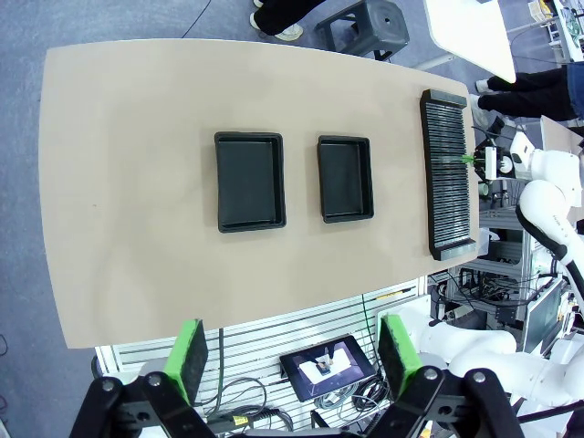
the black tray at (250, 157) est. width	128 mm
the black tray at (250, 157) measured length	188 mm
